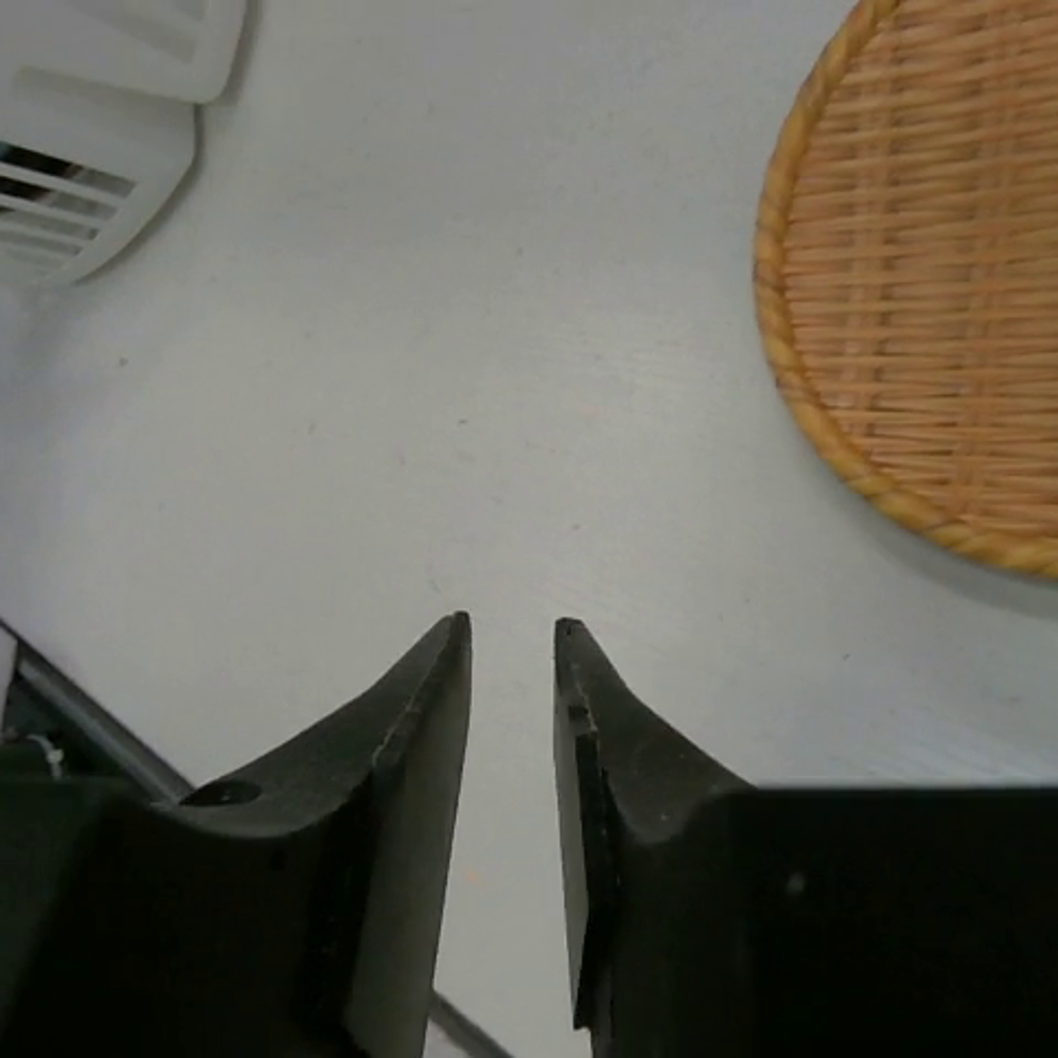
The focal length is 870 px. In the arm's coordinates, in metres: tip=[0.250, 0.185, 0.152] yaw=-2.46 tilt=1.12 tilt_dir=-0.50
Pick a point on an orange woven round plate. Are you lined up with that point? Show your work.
Orange woven round plate: pixel (1003, 221)
Spot straight below the gripper: (811, 635)
Error right in the picture ≈ 0.060 m
Error up in the picture ≈ 0.104 m
Picture right, in the arm's axes = (cos(yaw), sin(yaw)) = (cos(-2.46), sin(-2.46)) = (-0.777, -0.630)
Picture up, in the arm's axes = (-sin(yaw), cos(yaw)) = (0.630, -0.777)
Move = error right × picture right + error up × picture up = 0.060 × (-0.777, -0.630) + 0.104 × (0.630, -0.777) = (0.019, -0.119) m
New position = tip + move = (0.250, 0.185) + (0.019, -0.119) = (0.269, 0.066) m
Distance to move = √(0.019² + (-0.119)²) = 0.121 m
Lined up (within 0.02 m)? 0.121 ≥ 0.02, so no
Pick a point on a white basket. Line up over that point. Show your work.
White basket: pixel (20, 131)
Spot straight below the gripper: (811, 635)
Error right in the picture ≈ -0.339 m
Error up in the picture ≈ 0.234 m
Picture right, in the arm's axes = (cos(yaw), sin(yaw)) = (cos(-2.46), sin(-2.46)) = (-0.777, -0.630)
Picture up, in the arm's axes = (-sin(yaw), cos(yaw)) = (0.630, -0.777)
Move = error right × picture right + error up × picture up = -0.339 × (-0.777, -0.630) + 0.234 × (0.630, -0.777) = (0.411, 0.032) m
New position = tip + move = (0.250, 0.185) + (0.411, 0.032) = (0.661, 0.217) m
Distance to move = √(0.411² + 0.032²) = 0.412 m
Lined up before moving (within 0.02 m)? 0.412 ≥ 0.02, so no
